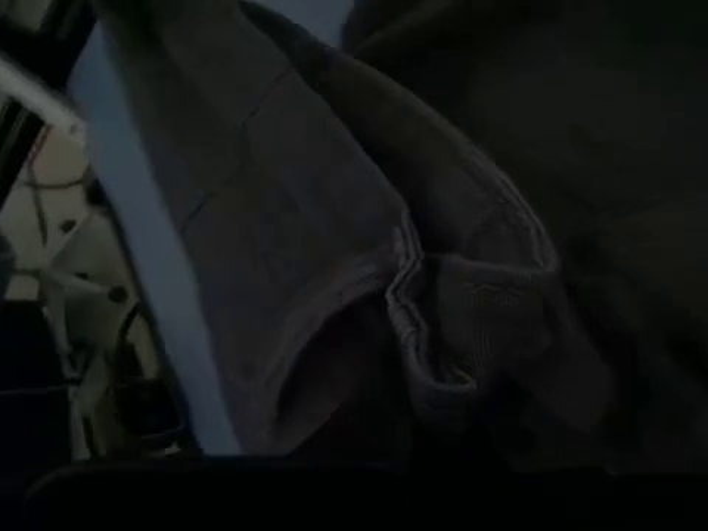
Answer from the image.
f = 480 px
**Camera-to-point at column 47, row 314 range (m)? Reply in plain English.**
Somewhere near 2.503 m.

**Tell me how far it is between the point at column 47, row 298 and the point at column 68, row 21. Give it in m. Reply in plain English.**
They're about 2.371 m apart.

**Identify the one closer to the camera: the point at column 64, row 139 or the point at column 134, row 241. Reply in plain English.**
The closer one is the point at column 134, row 241.

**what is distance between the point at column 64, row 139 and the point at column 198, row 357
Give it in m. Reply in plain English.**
It comes to 0.336 m.

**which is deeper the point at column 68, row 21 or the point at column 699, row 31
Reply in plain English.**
I think the point at column 68, row 21.

